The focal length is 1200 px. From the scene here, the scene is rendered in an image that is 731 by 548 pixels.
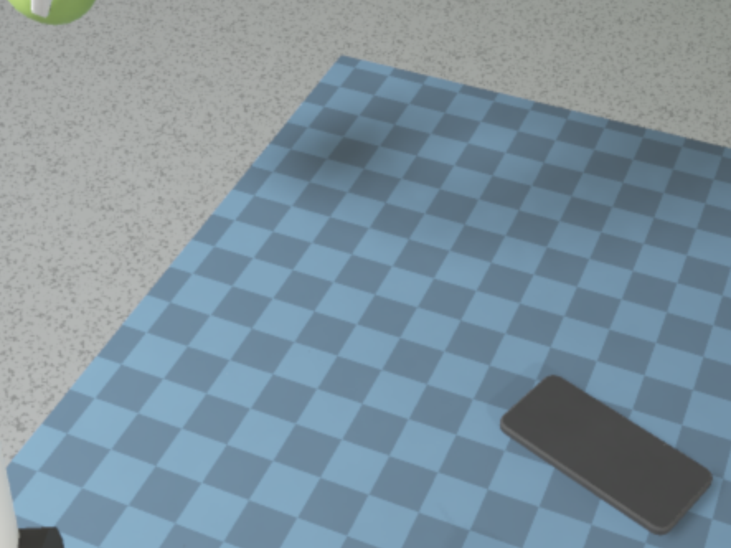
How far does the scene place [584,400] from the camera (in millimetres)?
889

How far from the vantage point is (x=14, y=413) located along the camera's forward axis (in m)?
2.105

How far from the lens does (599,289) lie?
3.241 feet

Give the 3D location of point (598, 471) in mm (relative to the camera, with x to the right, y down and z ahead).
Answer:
(163, 138, 841)

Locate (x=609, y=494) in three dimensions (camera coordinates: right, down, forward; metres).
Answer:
(0.168, 0.152, 0.827)

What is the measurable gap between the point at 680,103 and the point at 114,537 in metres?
2.254

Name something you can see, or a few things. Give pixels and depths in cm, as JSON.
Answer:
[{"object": "phone", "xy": [606, 454], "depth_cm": 85.2}]

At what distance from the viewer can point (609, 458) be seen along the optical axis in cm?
85.0

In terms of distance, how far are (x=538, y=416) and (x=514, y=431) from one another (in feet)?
0.078

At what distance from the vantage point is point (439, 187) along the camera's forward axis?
1.086 meters

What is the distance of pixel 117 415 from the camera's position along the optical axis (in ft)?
2.917

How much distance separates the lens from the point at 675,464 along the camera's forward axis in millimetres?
846

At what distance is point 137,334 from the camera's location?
37.41 inches
